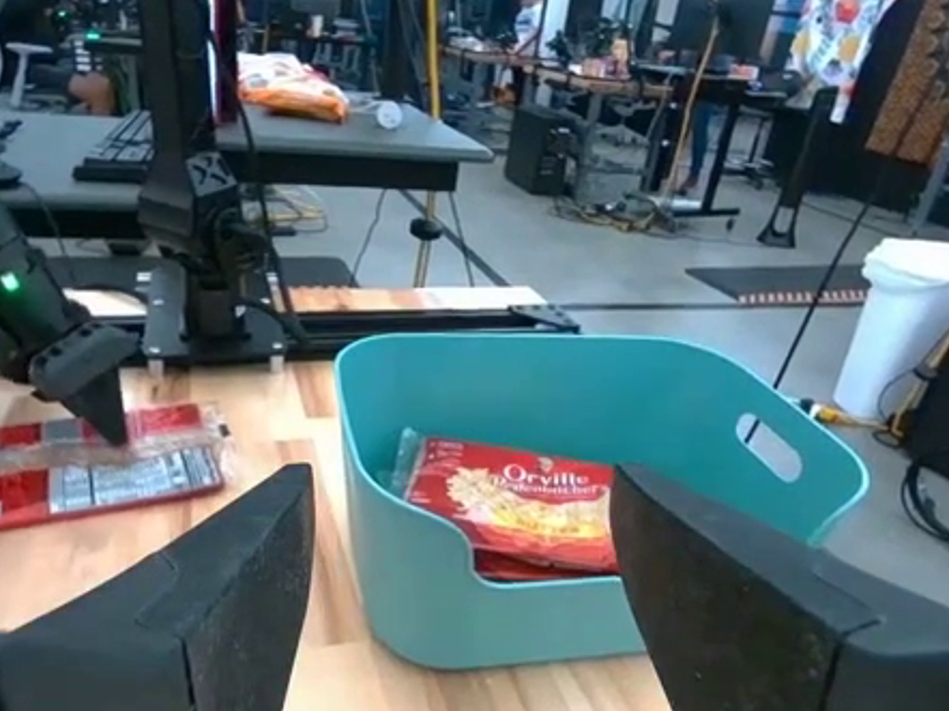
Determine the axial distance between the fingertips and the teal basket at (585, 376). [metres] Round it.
0.36
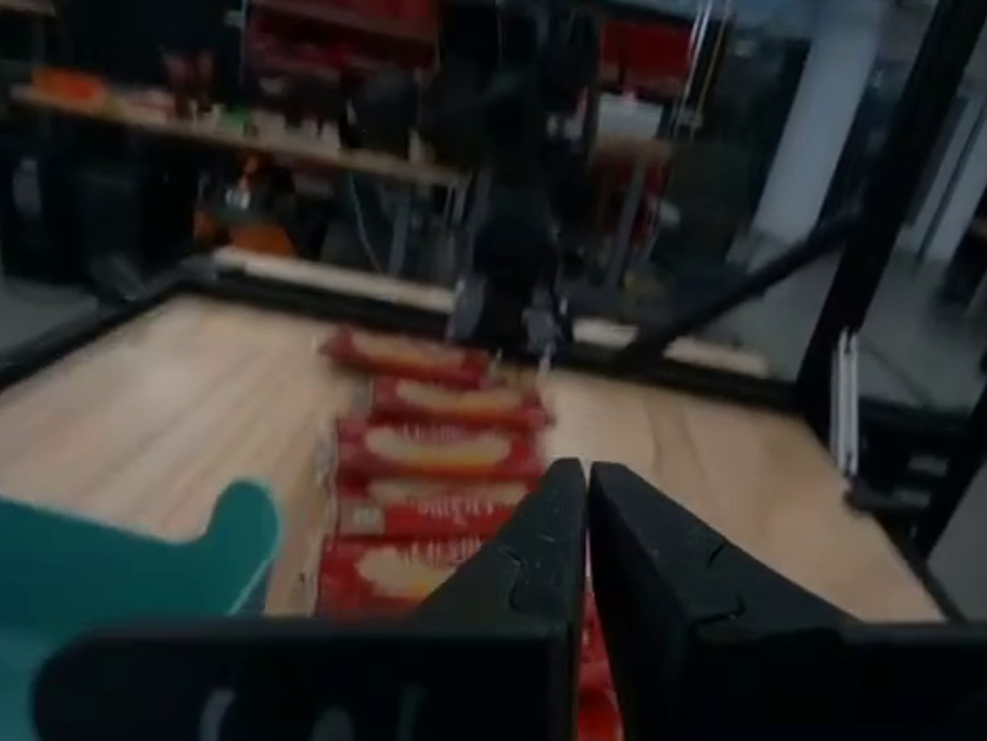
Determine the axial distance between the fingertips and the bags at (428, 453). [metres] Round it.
0.36
